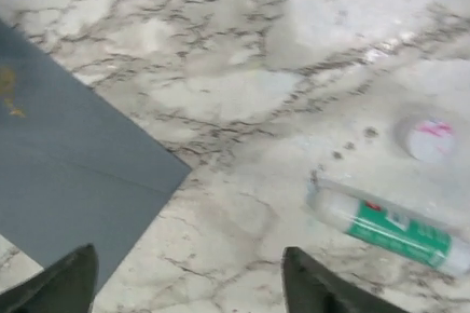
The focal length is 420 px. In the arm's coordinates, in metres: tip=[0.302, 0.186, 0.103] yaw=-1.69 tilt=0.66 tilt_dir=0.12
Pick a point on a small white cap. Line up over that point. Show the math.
Small white cap: at (426, 139)
Spot straight below the gripper: (225, 201)
Gap right in the picture ≈ 0.094 m
Gap up in the picture ≈ 0.035 m
Picture right, in the arm's axes = (cos(yaw), sin(yaw)) = (cos(-1.69), sin(-1.69)) = (-0.119, -0.993)
Picture up, in the arm's axes = (-sin(yaw), cos(yaw)) = (0.993, -0.119)
Move = gap right · picture right + gap up · picture up = 0.094 · (-0.119, -0.993) + 0.035 · (0.993, -0.119) = (0.024, -0.098) m
Goal = tip + move = (0.302, 0.186) + (0.024, -0.098) = (0.326, 0.088) m
Distance to move = √(0.024² + (-0.098)²) = 0.101 m
Already lined up (within 0.02 m)? 0.101 ≥ 0.02, so no
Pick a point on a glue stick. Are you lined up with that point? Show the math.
Glue stick: at (369, 221)
Spot straight below the gripper: (225, 201)
Gap right in the picture ≈ 0.073 m
Gap up in the picture ≈ -0.004 m
Picture right, in the arm's axes = (cos(yaw), sin(yaw)) = (cos(-1.69), sin(-1.69)) = (-0.119, -0.993)
Picture up, in the arm's axes = (-sin(yaw), cos(yaw)) = (0.993, -0.119)
Move = gap right · picture right + gap up · picture up = 0.073 · (-0.119, -0.993) + (-0.004) · (0.993, -0.119) = (-0.013, -0.072) m
Goal = tip + move = (0.302, 0.186) + (-0.013, -0.072) = (0.289, 0.114) m
Distance to move = √((-0.013)² + (-0.072)²) = 0.073 m
Lined up (within 0.02 m)? 0.073 ≥ 0.02, so no
